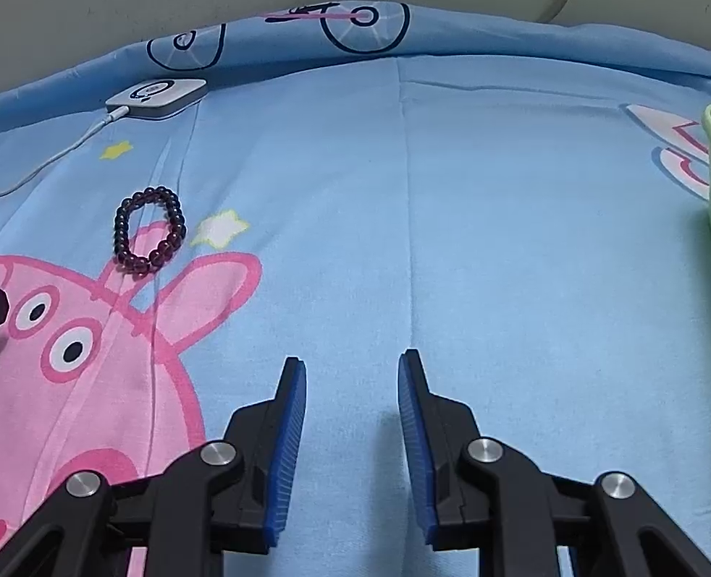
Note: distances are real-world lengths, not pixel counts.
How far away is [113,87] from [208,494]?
416 mm

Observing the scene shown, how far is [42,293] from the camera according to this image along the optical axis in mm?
191

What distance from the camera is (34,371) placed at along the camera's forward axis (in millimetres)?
158

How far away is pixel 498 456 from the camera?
0.075 metres

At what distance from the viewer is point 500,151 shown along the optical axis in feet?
0.754

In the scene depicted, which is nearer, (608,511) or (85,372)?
(608,511)

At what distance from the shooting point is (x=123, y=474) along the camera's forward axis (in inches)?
5.05

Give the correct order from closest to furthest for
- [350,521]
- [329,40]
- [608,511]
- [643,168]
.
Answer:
[608,511], [350,521], [643,168], [329,40]

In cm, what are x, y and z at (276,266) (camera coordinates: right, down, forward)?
(-3.4, -0.9, 18.7)

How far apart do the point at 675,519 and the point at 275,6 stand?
16.43 inches

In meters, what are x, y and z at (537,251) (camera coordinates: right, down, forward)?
(0.077, -0.015, 0.178)

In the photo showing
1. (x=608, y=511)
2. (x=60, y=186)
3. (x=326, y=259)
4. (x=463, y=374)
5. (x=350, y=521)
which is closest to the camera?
(x=608, y=511)

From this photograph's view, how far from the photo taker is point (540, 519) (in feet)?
0.195

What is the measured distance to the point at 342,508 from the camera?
0.119m

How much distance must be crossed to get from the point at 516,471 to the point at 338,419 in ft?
0.251

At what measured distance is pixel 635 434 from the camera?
0.392 feet

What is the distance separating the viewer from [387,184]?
0.218m

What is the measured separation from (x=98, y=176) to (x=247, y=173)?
0.394ft

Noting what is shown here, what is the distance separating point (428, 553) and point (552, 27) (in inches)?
13.91

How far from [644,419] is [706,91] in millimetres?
330

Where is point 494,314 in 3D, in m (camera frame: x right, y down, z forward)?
(0.051, 0.010, 0.159)

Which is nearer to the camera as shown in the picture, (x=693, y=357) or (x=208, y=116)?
(x=693, y=357)
